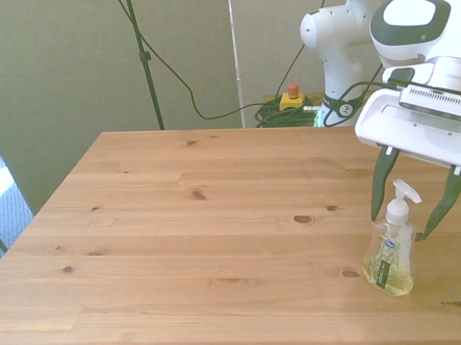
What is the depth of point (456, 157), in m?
0.505
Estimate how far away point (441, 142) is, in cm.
51.6
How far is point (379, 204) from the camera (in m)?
0.538
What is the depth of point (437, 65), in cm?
52.4
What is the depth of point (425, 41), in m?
0.539
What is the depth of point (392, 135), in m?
0.544
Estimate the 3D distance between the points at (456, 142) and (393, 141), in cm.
7.6
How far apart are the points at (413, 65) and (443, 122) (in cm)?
11.6
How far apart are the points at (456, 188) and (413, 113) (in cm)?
11.2
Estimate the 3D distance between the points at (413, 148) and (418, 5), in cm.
19.0
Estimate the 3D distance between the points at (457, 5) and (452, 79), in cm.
10.8
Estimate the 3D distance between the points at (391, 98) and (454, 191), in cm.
14.8
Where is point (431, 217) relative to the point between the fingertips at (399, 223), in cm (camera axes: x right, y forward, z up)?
3.3, -2.3, 1.1
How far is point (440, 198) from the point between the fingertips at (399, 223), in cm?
6.1
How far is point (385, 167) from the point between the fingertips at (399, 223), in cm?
7.5
